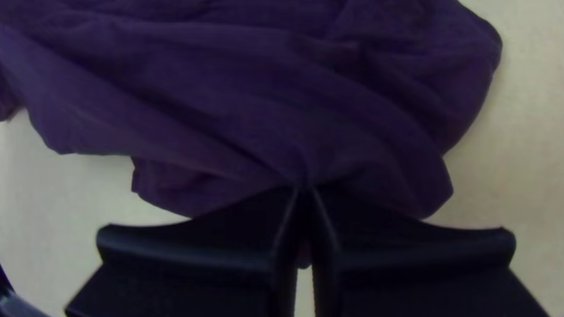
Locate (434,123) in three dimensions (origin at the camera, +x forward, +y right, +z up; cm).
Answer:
(13.1, 7.5, 1.5)

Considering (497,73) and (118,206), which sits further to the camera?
(118,206)

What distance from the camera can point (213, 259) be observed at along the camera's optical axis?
42 mm

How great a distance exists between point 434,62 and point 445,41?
1.6cm

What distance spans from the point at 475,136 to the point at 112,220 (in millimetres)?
250

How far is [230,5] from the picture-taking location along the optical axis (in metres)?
0.16

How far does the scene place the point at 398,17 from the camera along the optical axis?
0.432 feet

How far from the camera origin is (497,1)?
13.9 cm

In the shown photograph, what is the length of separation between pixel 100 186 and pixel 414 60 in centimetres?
23.3

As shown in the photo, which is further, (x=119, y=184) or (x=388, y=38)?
(x=119, y=184)

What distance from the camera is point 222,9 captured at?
15.8 cm

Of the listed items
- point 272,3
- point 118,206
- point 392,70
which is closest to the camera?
point 392,70

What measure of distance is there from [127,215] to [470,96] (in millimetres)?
230

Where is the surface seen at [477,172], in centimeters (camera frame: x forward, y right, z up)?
(13.9, 10.8, -1.2)

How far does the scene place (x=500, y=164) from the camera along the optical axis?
0.444 ft

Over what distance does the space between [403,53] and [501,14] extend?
9.5 cm

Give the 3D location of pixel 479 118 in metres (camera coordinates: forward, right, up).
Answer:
(0.140, 0.112, 0.019)

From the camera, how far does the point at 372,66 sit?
0.430ft

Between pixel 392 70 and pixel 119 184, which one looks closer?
pixel 392 70

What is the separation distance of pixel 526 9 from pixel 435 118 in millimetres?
125

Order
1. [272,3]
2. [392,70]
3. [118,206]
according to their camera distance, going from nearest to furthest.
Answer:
[392,70] < [272,3] < [118,206]

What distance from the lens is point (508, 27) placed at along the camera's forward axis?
5.39 inches

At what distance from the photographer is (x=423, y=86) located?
129 millimetres
